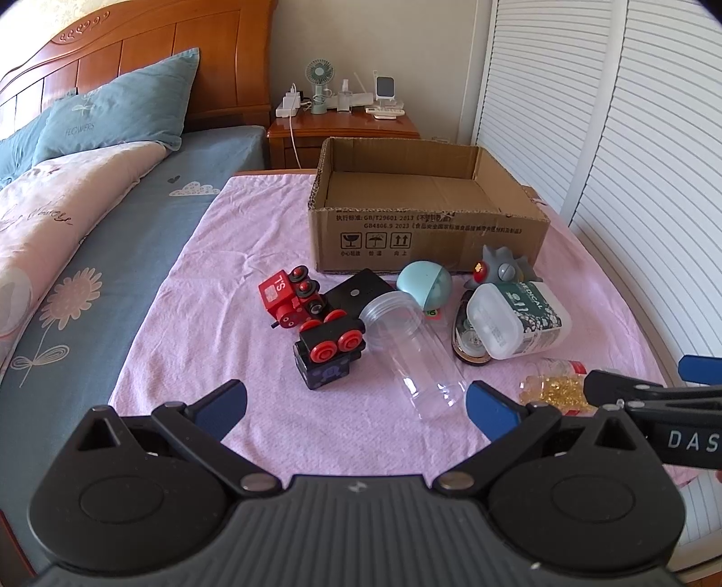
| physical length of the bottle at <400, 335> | 10.4 centimeters |
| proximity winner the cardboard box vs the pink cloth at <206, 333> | the pink cloth |
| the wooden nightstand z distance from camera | 91.2 centimeters |
